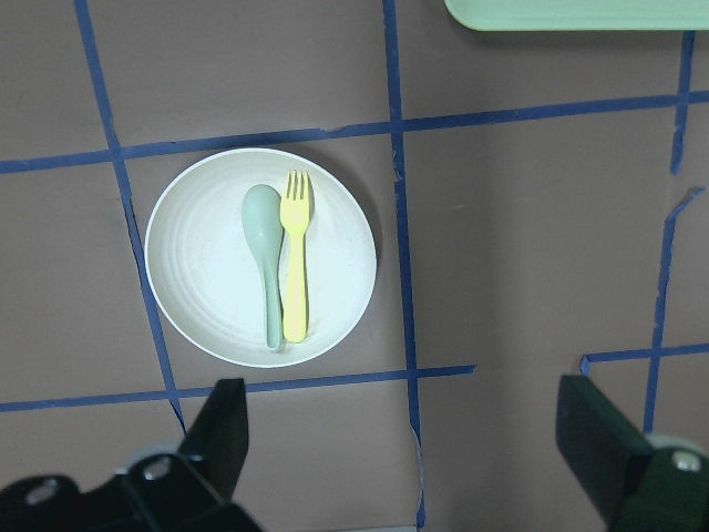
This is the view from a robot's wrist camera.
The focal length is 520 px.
the surface at <554, 319> depth from viewpoint = 49.0 cm
the plate at pixel <205, 266> depth from viewpoint = 46.9 cm
the surface at <284, 113> depth from viewpoint = 42.9 cm
